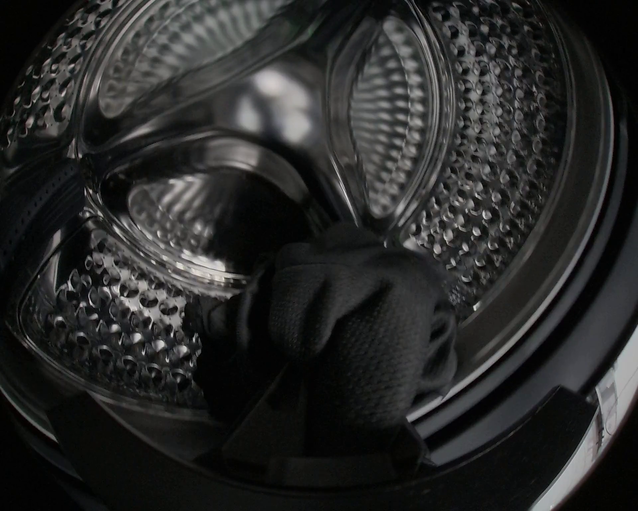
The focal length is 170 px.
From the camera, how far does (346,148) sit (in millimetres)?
165

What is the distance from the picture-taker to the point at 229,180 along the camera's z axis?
0.157 m

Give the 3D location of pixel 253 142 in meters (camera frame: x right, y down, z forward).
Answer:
(-0.062, -0.106, 0.139)

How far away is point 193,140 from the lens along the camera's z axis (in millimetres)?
121

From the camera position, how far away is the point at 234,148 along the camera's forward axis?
138mm

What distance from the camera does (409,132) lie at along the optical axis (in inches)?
8.00

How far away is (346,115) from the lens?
0.143 meters

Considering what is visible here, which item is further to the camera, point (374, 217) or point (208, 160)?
point (374, 217)

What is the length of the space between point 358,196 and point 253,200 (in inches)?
5.09

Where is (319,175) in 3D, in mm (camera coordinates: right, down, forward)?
(1, -86, 178)

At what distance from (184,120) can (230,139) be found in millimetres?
49

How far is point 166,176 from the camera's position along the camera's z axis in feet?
0.437

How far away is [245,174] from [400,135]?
0.716ft

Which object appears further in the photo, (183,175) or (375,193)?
(375,193)

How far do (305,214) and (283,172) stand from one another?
5.5 cm

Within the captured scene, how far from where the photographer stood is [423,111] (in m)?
0.175

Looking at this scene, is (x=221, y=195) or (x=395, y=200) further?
(x=395, y=200)
